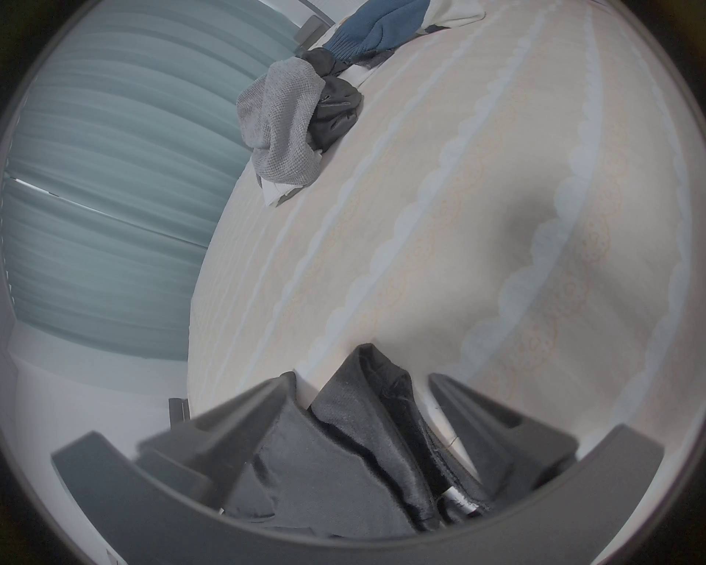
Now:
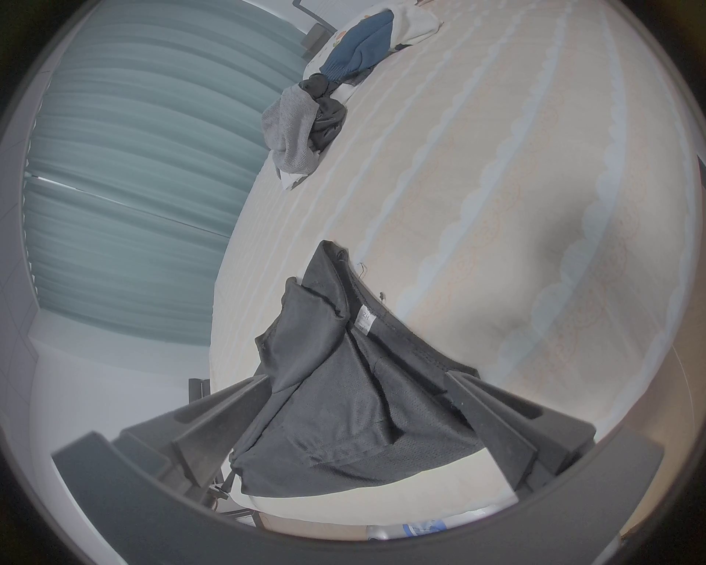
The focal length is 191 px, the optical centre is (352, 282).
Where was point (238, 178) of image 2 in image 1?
[217, 182]
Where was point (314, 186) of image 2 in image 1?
[316, 207]
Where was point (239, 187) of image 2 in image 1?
[218, 192]
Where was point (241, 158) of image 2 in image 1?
[221, 160]
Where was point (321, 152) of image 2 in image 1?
[325, 153]
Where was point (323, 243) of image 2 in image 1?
[359, 355]
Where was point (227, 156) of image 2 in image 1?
[205, 157]
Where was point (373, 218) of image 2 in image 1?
[479, 321]
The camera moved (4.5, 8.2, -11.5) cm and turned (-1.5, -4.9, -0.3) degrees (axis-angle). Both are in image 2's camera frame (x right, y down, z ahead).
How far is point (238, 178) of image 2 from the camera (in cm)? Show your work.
Same point in image 1: (217, 182)
Lens distortion: too large to triangulate
Depth ≈ 120.4 cm
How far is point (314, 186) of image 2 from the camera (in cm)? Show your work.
Same point in image 1: (316, 207)
Lens distortion: too large to triangulate
Depth ≈ 31.0 cm
